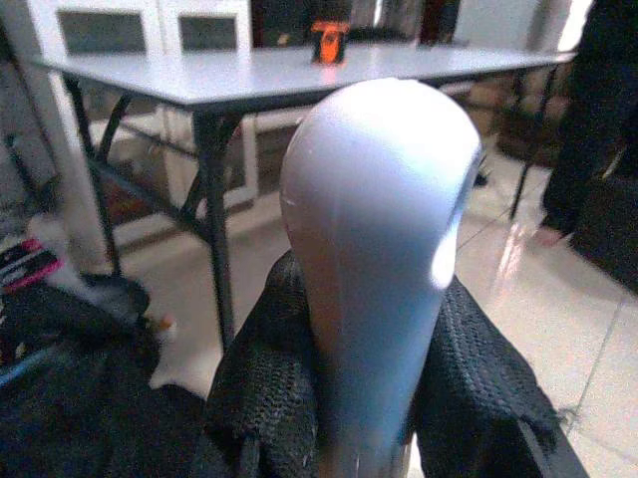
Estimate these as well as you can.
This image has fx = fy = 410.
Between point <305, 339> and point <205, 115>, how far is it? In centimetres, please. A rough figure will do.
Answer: 51 centimetres
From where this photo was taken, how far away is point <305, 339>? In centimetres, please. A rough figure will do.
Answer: 6 centimetres
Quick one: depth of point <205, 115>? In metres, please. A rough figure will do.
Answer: 0.52 metres
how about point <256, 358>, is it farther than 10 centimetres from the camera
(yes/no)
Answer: No
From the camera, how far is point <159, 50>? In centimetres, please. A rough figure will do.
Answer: 123 centimetres
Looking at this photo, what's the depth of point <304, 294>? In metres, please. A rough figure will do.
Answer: 0.07 metres
